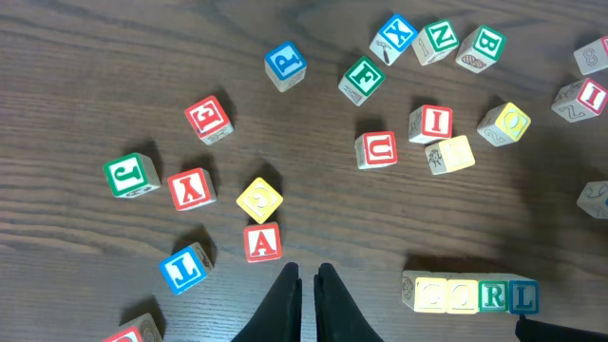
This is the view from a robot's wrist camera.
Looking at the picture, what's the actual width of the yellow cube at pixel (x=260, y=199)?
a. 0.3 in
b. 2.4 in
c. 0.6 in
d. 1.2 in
d. 1.2 in
